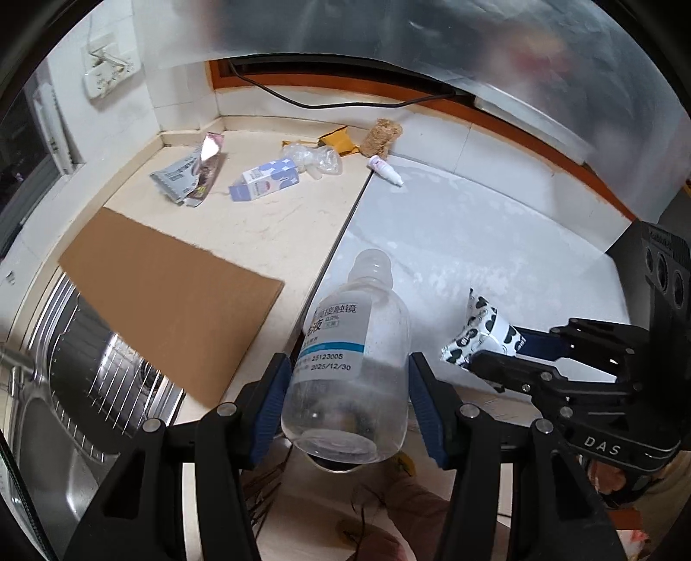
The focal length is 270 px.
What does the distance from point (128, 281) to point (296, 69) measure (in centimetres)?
45.4

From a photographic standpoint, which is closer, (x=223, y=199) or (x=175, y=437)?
(x=175, y=437)

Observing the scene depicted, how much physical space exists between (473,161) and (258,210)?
0.375m

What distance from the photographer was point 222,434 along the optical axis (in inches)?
2.51

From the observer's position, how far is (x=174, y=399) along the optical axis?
223 millimetres

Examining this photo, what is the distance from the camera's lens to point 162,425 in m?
0.064

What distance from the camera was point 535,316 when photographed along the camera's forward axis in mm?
298

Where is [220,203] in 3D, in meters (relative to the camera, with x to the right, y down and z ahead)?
(-0.190, -0.139, 0.365)

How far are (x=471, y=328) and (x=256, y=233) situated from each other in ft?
0.952

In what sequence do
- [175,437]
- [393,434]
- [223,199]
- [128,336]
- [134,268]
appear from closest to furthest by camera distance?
[175,437] < [393,434] < [128,336] < [134,268] < [223,199]

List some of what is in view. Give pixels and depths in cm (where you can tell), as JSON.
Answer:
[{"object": "small carton", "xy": [264, 180], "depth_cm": 35.3}, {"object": "clear plastic bottle", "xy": [349, 366]}, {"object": "loofah", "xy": [383, 139], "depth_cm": 38.9}, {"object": "yellow pouch", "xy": [337, 140], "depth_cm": 41.2}, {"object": "cardboard sheet", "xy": [173, 303], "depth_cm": 27.4}, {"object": "small dropper bottle", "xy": [385, 168], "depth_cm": 39.2}]

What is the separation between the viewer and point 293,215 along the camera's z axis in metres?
0.355

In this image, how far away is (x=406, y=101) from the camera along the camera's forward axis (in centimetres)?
33.6

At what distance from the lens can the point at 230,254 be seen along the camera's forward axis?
0.317 metres

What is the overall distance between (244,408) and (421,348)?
22.6 centimetres

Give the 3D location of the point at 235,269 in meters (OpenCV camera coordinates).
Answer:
(-0.130, -0.029, 0.301)

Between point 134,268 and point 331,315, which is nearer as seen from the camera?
point 331,315

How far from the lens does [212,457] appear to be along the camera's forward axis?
5.4cm
